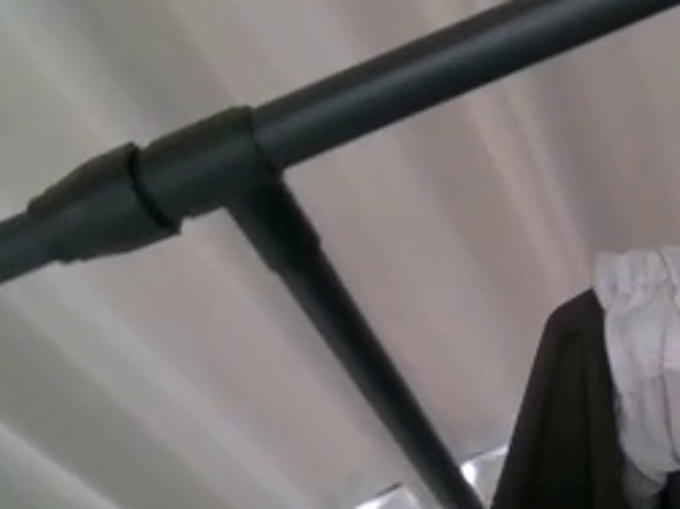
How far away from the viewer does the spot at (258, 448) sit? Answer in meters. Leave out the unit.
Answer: 1.39
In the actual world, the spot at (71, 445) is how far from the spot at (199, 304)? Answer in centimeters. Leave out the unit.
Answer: 29
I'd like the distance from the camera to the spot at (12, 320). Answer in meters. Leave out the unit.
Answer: 1.19
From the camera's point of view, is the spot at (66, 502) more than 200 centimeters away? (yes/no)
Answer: No.
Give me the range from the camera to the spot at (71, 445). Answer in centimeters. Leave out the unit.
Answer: 132
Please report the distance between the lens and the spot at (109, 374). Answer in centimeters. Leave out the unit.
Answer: 127
